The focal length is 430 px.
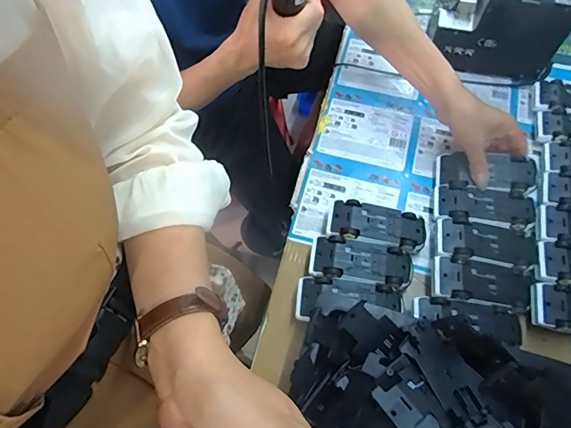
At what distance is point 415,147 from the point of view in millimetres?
643

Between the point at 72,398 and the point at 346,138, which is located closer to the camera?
the point at 72,398

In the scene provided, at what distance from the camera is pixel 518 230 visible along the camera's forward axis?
549 mm

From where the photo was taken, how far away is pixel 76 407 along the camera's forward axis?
0.278 meters

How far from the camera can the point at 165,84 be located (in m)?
0.302

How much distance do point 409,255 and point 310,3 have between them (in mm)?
329

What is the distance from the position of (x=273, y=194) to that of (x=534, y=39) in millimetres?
544

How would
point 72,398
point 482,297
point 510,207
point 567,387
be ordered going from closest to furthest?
point 72,398
point 567,387
point 482,297
point 510,207

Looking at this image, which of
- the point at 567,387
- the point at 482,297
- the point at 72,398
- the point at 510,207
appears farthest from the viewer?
the point at 510,207

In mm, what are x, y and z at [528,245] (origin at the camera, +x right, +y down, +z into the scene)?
(309, 40, 541)

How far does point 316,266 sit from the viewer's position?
21.13 inches

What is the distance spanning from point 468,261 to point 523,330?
100mm

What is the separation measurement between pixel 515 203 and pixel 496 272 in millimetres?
105

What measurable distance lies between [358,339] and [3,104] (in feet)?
1.195

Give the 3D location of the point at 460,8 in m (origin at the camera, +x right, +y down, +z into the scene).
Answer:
(0.271, -0.318, 0.658)

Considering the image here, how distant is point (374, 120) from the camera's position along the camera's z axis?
671mm

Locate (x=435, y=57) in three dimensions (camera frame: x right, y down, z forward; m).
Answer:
(0.201, -0.211, 0.572)

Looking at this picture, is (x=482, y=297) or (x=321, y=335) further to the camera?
(x=482, y=297)

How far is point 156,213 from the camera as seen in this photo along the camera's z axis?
28.5 centimetres

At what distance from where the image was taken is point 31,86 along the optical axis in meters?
0.167

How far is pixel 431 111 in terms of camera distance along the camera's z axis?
67.8 centimetres

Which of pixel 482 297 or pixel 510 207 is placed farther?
pixel 510 207

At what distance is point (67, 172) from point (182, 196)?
0.114 meters
